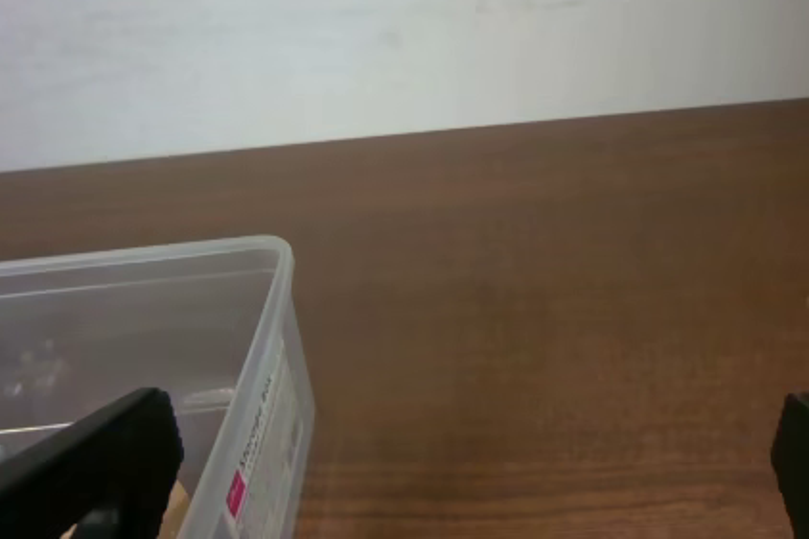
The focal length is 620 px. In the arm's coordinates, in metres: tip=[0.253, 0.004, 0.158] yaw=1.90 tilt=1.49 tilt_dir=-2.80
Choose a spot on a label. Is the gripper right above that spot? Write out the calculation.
Label: pixel (252, 461)
Going straight down, the gripper lands: below the image
Offset right in the image ≈ -0.083 m
Offset up in the image ≈ 0.071 m
Image right, in the arm's axes = (cos(yaw), sin(yaw)) = (cos(1.90), sin(1.90)) = (-0.323, 0.946)
Image up, in the arm's axes = (-sin(yaw), cos(yaw)) = (-0.946, -0.323)
Move = offset right × image right + offset up × image up = -0.083 × (-0.323, 0.946) + 0.071 × (-0.946, -0.323) = (-0.040, -0.101) m
New position = tip + move = (0.253, 0.004) + (-0.040, -0.101) = (0.213, -0.097) m
Length of the move = √((-0.040)² + (-0.101)²) = 0.109 m
Lined up (within 0.02 m)? 0.109 ≥ 0.02, so no
